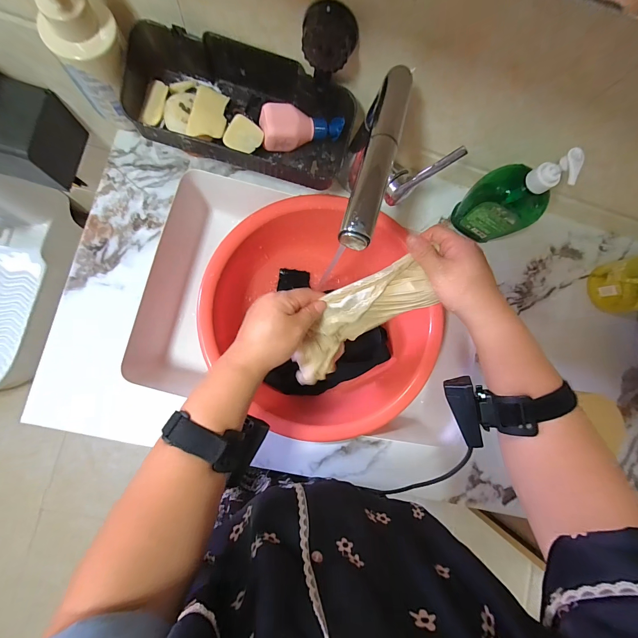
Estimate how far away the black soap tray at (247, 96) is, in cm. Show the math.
Endpoints: (125, 66), (350, 139)
True size ≈ 29.4 cm
Size in the image = √((350 - 125)² + (139 - 66)²) = 237 px
Focal length ≈ 320 px
Distance = focal length × true size / size in the image = 320 × 29.4 / 237 = 39.7 cm
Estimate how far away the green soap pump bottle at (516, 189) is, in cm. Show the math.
Endpoints: (449, 221), (582, 167)
True size ≈ 19.6 cm
Size in the image = √((582 - 449)² + (221 - 167)²) = 144 px
Distance = focal length × true size / size in the image = 320 × 19.6 / 144 = 43.6 cm
